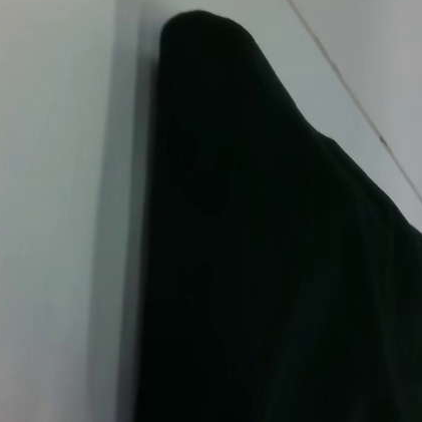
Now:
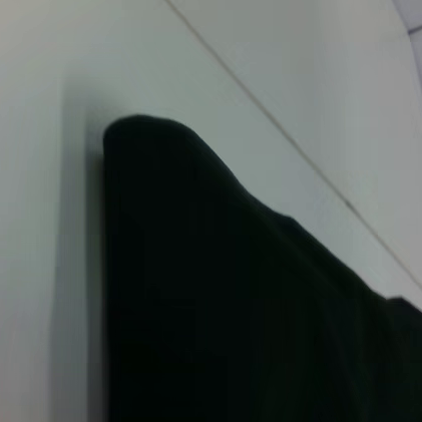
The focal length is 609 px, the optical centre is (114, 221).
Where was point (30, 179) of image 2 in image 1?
[84, 73]
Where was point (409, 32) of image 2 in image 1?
out of view
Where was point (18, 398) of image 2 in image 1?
[64, 284]
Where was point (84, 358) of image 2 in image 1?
[125, 255]
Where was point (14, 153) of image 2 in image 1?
[70, 45]
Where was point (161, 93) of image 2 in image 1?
[214, 1]
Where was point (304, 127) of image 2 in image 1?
[348, 55]
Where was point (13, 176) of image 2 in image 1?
[68, 68]
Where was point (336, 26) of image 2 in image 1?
out of view
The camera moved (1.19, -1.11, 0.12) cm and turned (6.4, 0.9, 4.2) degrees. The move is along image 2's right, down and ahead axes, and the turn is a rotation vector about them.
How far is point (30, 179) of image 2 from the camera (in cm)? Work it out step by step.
Match in image 1: (84, 73)
Lens distortion: small
Corrected for the turn = (84, 73) rotated by (-6.4, -0.9, -4.2) degrees = (67, 146)
Disparity in x = 67 - 30 = 37 px
Pixels from centre = 67 - 114 = -47 px
Depth = (focal length · move right - pixels from centre · move ahead) / disparity = (609 · 1.19 - (-47) · 0.12) / 37 = (724.71 - (-5.64)) / 37 = 730.35 / 37 = 19.7 cm
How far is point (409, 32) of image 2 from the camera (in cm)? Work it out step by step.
Match in image 1: out of view, so can't triangulate
Depth by eye ≈ 95.6 cm
